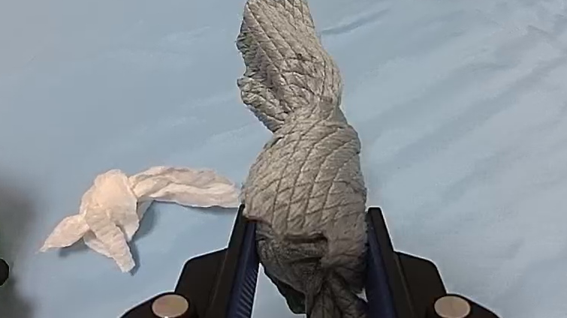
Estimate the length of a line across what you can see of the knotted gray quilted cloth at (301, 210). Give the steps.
True size ~ 3.0 cm
Endpoints: (248, 218), (367, 202)
Size in pixels = sqrt((367 - 248)**2 + (218 - 202)**2) = 120 px
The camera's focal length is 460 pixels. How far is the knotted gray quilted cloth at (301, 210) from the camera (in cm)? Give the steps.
Depth = focal length * true size / size in pixels = 460 * 3.0 / 120 = 11.5 cm
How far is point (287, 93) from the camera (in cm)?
13.3
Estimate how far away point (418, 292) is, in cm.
8.6
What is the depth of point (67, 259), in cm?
25.0
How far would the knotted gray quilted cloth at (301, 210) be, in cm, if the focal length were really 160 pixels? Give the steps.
Depth = focal length * true size / size in pixels = 160 * 3.0 / 120 = 4.0 cm
